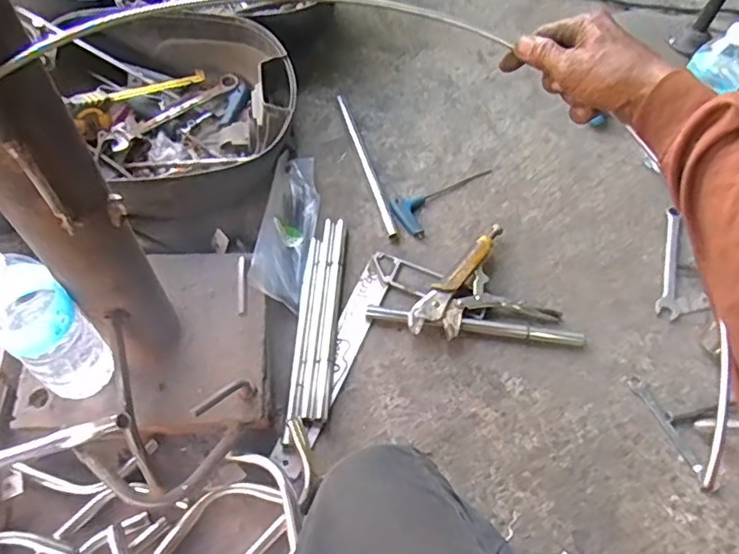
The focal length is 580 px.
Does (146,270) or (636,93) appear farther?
(146,270)

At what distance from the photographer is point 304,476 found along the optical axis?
2.375 ft

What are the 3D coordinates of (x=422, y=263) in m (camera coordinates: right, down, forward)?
(0.082, -0.021, 0.899)

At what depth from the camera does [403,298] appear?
85.5 cm

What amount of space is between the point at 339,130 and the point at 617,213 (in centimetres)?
48.3

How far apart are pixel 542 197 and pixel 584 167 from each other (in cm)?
9.9

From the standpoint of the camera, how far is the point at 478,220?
932 mm

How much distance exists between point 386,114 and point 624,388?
0.597 meters

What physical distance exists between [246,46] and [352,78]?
0.680 feet

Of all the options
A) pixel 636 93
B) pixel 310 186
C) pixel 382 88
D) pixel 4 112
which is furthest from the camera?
pixel 382 88

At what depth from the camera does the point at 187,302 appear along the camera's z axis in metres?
0.796

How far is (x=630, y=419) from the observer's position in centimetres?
79.0

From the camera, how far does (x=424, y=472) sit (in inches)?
25.11

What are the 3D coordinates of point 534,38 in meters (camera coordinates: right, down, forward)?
(0.138, -0.199, 0.487)

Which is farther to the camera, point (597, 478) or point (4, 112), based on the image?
point (597, 478)

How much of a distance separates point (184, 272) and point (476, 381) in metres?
0.435

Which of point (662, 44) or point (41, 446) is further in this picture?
point (662, 44)

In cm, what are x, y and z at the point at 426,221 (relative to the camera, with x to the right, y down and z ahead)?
(9.0, -8.8, 92.6)

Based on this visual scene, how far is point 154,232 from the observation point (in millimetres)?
838

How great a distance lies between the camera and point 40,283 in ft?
1.915

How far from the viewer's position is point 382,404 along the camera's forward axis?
787mm

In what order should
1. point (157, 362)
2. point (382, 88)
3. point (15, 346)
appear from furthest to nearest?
point (382, 88) > point (157, 362) > point (15, 346)

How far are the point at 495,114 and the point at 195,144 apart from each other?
531mm
